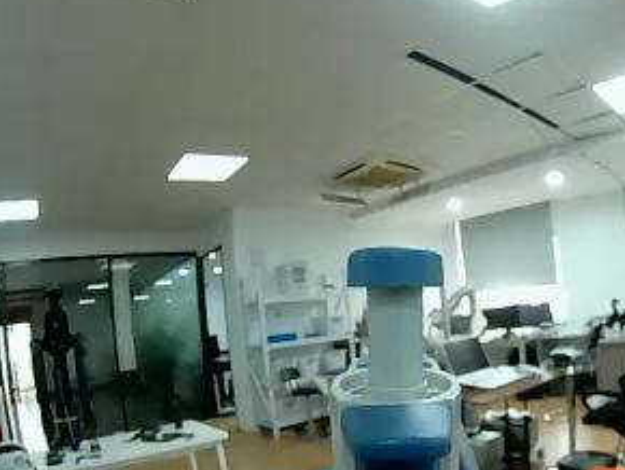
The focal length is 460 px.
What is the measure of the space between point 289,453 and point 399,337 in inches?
163.39

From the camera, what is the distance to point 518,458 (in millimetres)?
2516

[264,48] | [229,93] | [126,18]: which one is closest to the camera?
[126,18]

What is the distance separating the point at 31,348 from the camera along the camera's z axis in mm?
2598

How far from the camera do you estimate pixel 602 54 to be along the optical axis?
2251mm

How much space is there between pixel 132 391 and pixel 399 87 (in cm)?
473.3

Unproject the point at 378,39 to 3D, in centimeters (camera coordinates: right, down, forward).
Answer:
(30.9, -108.2, 233.7)

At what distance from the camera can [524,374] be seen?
7.426 feet

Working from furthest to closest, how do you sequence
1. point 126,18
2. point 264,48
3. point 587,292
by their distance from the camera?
point 587,292 > point 264,48 > point 126,18

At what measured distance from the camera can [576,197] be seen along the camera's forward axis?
5046 millimetres

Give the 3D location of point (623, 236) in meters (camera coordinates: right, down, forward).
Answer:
(3.591, -0.157, 4.496)

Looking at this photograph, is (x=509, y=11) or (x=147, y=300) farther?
(x=147, y=300)

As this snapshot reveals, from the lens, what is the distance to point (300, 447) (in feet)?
12.916

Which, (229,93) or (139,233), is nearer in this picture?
(229,93)

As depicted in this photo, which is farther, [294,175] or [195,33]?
[294,175]

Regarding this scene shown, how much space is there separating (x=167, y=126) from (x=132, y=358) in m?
3.482

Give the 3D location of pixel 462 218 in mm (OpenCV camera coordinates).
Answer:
(2107, -272, 6303)

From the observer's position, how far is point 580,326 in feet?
15.839

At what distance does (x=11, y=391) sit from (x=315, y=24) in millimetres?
5160

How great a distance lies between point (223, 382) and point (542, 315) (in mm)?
4266

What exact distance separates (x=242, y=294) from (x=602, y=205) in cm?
438.4

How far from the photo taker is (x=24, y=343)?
476.4 cm

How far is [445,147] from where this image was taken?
394.0 cm
